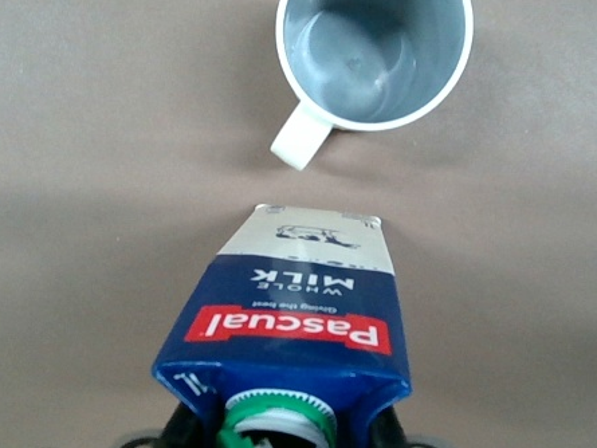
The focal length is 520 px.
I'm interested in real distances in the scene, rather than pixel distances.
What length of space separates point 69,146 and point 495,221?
26.4 cm

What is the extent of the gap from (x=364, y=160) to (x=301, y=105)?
9.3 cm

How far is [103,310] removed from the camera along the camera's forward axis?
0.330 metres

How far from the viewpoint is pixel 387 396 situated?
0.440ft

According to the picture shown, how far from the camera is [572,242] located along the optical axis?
0.321 metres

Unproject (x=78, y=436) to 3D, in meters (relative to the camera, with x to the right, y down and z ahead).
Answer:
(-0.143, 0.139, 0.342)

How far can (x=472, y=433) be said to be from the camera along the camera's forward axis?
0.339m

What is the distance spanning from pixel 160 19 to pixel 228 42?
0.135 ft

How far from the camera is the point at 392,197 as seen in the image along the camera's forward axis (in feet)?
1.043

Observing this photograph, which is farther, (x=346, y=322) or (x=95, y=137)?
(x=95, y=137)

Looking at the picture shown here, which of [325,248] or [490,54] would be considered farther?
[490,54]

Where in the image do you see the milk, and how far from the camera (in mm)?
[293,313], 164 mm

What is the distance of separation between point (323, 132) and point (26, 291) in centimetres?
22.2

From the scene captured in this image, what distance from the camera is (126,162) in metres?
0.317

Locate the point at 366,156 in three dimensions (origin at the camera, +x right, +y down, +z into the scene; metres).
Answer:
(0.042, -0.041, 0.315)

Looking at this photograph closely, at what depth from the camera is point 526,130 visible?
311 mm

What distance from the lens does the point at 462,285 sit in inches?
12.79

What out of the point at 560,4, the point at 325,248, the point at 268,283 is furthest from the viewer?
the point at 560,4

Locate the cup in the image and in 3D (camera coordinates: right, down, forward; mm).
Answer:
(374, 27), at (45, -115, 304)
